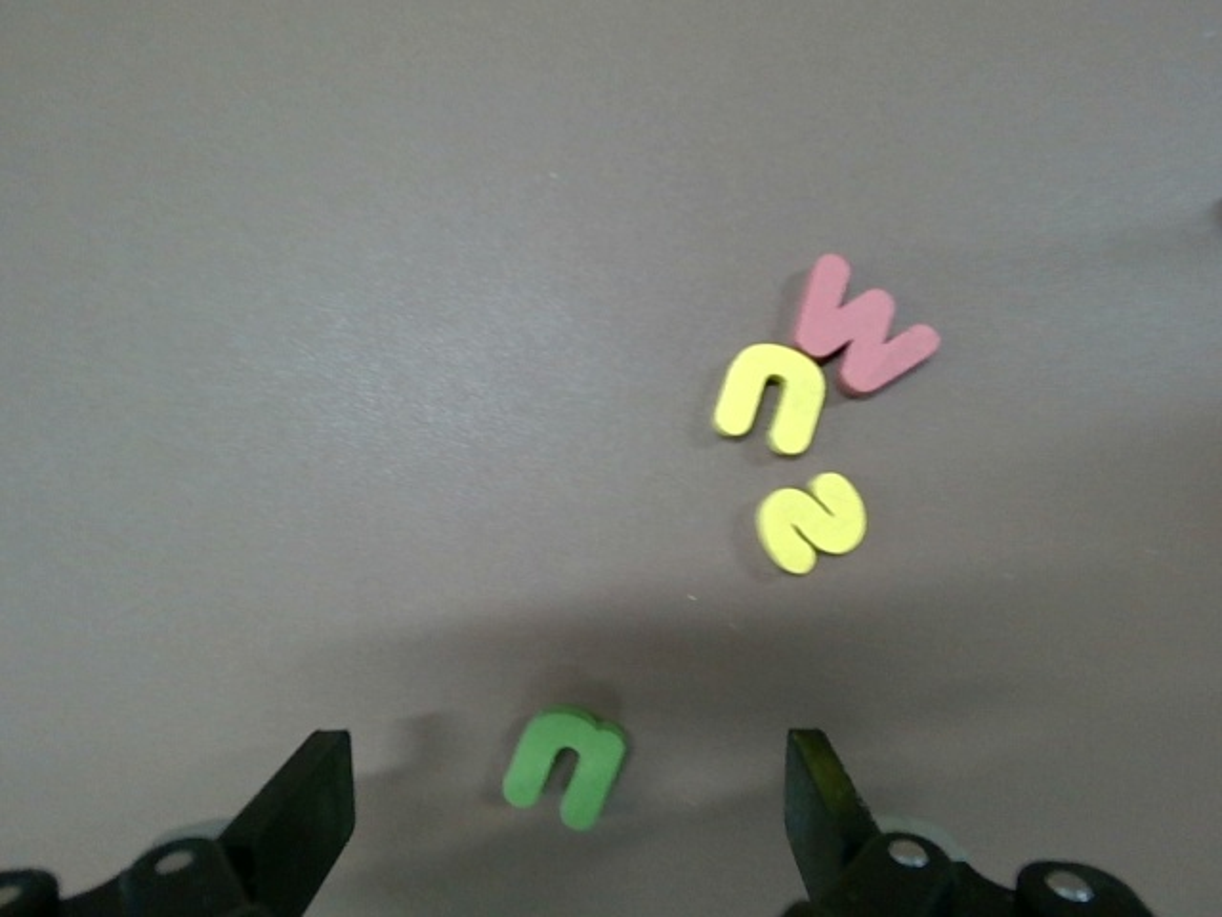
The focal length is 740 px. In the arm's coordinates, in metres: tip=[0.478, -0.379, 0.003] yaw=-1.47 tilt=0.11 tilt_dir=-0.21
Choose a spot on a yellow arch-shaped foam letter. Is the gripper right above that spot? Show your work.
Yellow arch-shaped foam letter: at (760, 363)
Going straight down, the gripper lands at: (571, 734)
Offset right in the image ≈ 0.046 m
Offset up in the image ≈ 0.087 m
Image right, in the arm's axes = (cos(yaw), sin(yaw)) = (cos(-1.47), sin(-1.47)) = (0.101, -0.995)
Image up, in the arm's axes = (-sin(yaw), cos(yaw)) = (0.995, 0.101)
Move = offset right * image right + offset up * image up = 0.046 * (0.101, -0.995) + 0.087 * (0.995, 0.101) = (0.091, -0.037) m
Goal = tip + move = (0.478, -0.379) + (0.091, -0.037) = (0.569, -0.416) m
Distance to move = sqrt(0.091^2 + (-0.037)^2) = 0.098 m
Lined up (within 0.02 m)? 0.098 >= 0.02, so no
